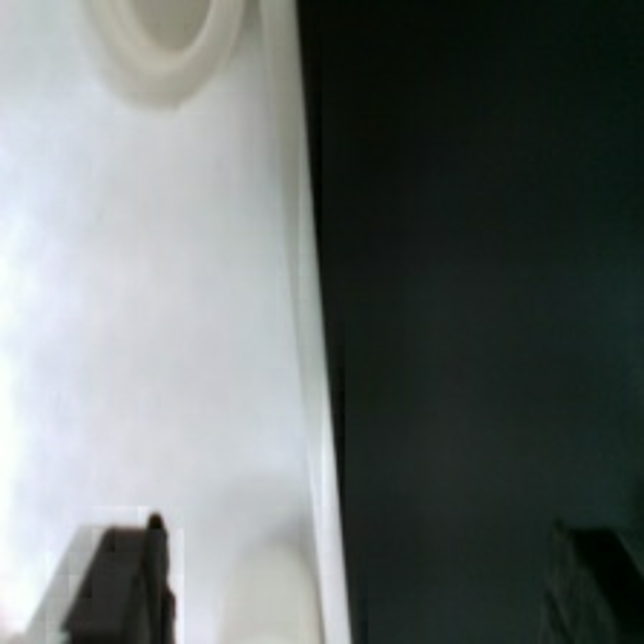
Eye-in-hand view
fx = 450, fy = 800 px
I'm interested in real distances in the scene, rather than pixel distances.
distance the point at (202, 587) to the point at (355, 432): 0.056 metres
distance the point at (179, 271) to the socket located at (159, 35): 0.034 metres
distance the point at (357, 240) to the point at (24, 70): 0.085 metres
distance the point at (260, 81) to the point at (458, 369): 0.076 metres
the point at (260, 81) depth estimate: 0.115 metres
